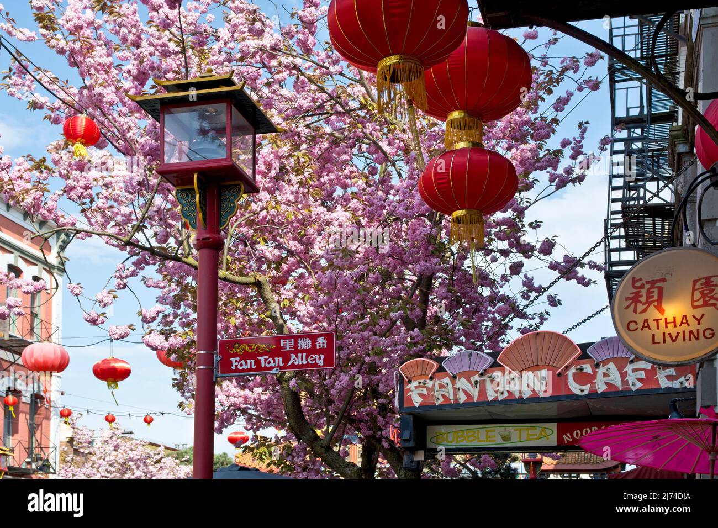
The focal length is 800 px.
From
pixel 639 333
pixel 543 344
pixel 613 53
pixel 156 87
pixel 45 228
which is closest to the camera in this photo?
pixel 613 53

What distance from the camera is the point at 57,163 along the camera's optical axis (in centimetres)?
1473

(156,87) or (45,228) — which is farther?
(45,228)

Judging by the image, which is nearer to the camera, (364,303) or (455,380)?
(455,380)

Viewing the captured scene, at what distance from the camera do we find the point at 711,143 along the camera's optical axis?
19.6 feet

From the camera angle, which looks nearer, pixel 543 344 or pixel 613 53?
pixel 613 53

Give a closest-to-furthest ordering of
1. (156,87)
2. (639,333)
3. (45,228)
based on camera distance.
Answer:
(639,333)
(156,87)
(45,228)

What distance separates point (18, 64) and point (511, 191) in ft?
36.1

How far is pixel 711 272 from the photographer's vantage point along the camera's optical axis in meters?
5.66

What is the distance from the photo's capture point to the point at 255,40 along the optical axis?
15.0m

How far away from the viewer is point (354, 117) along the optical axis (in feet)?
50.0

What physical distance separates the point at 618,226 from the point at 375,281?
629 centimetres

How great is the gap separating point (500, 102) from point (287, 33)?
983 cm

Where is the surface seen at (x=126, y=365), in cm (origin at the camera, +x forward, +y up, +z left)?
(1995, -255, 581)

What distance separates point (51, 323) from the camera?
36.7 m

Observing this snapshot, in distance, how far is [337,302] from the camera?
1401cm

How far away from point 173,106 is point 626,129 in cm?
1117

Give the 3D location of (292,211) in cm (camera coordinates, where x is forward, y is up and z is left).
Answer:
(1463, 97, 122)

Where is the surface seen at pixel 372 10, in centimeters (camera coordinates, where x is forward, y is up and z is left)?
(498, 159, -8)

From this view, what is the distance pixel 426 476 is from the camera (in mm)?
20297

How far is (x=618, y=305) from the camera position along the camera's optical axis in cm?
600

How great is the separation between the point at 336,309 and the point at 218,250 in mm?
4453
